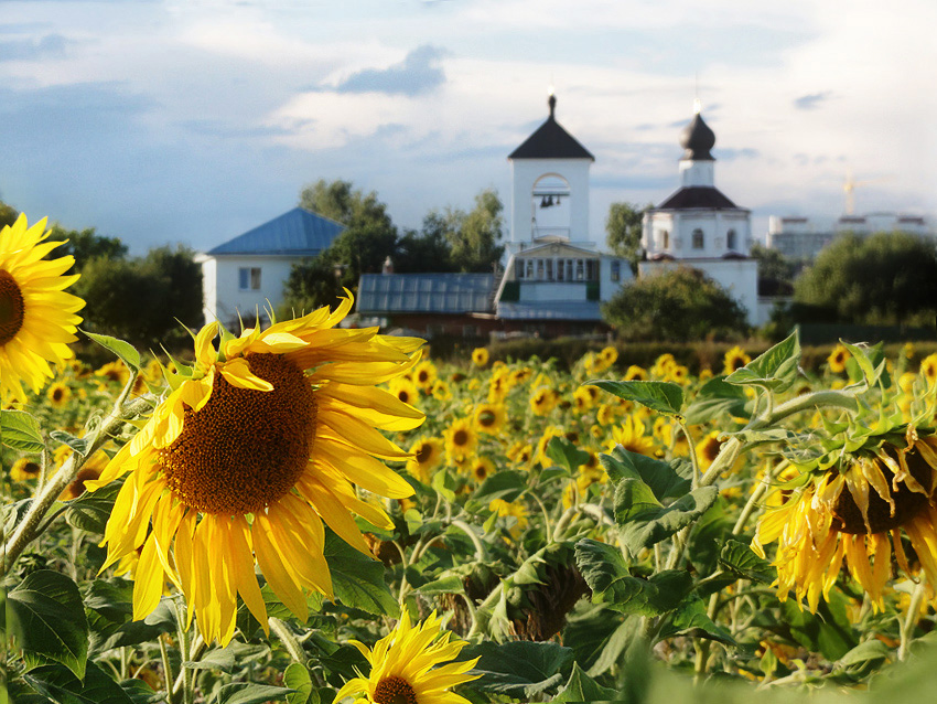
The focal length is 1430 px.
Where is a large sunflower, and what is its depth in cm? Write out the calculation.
Location: (260, 467)
Edge pixels: (135, 616), (376, 331)
Size in pixels = √((376 - 135)² + (616 - 331)²) = 373 px
Real size ≈ 31.1 cm
Depth = focal length × real size / size in pixels = 1430 × 31.1 / 373 = 119.2 cm
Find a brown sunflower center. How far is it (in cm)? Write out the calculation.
Location: (244, 441)
Edge pixels: (184, 503), (305, 379)
Size in pixels = √((305 - 184)² + (503 - 379)²) = 173 px
Real size ≈ 14.5 cm
Depth = focal length × real size / size in pixels = 1430 × 14.5 / 173 = 119.9 cm
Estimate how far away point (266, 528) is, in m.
1.198
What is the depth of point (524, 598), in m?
1.230
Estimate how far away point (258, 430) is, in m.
1.189
